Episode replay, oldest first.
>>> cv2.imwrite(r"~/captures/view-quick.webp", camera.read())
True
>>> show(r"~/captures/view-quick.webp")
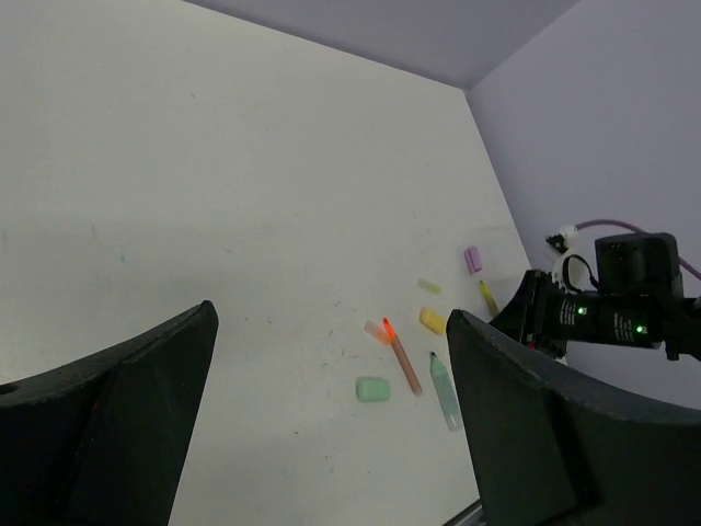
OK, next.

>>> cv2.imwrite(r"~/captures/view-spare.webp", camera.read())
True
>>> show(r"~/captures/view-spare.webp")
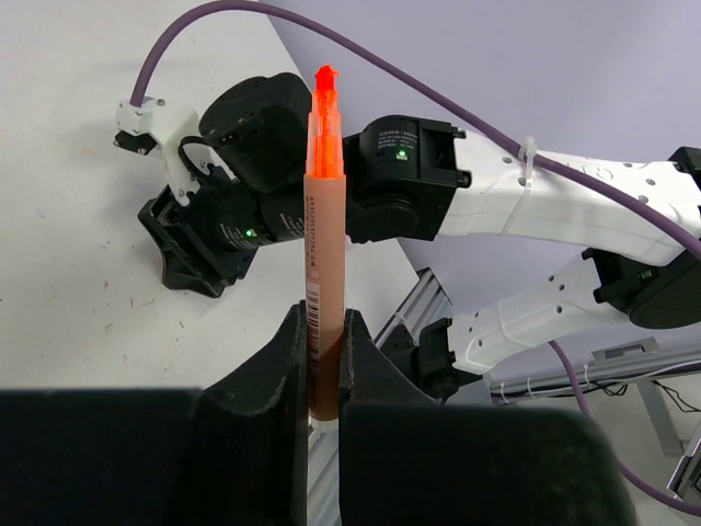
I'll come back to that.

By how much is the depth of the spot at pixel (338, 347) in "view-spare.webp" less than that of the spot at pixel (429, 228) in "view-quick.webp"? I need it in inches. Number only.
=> 21.8
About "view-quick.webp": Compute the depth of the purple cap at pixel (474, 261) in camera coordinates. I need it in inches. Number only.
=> 27.4
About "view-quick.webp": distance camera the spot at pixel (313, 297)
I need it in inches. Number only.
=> 19.8
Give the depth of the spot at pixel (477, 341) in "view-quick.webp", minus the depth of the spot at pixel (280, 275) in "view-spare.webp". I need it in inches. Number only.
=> -17.0
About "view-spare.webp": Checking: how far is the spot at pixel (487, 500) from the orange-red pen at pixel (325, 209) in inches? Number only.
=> 3.3
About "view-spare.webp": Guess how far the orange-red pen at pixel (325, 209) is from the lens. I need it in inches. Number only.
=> 4.2
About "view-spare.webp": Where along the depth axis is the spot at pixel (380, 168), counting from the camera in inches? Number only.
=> 10.8
